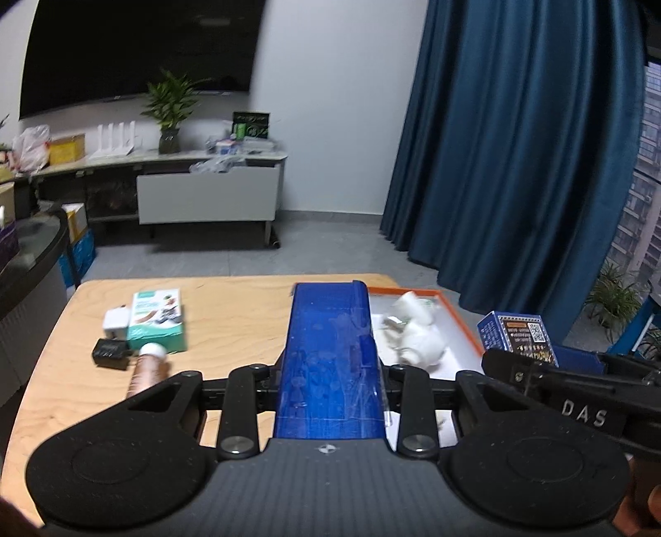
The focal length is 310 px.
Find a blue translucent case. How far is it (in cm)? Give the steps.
Pixel: (331, 364)
Edges: (281, 360), (378, 360)
Span in the image = 378 − 281 = 97 px
True span ≈ 3.1 cm
Distance from the camera = focal length × true span / span in the image = 310 × 3.1 / 97 = 9.9 cm
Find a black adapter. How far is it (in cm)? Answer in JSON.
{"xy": [110, 354], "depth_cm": 28.0}
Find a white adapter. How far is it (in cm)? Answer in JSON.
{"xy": [115, 324], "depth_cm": 31.3}
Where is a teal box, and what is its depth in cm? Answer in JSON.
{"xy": [157, 320], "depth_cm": 33.2}
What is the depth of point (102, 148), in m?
1.173
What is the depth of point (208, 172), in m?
1.108
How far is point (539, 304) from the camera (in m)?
0.983
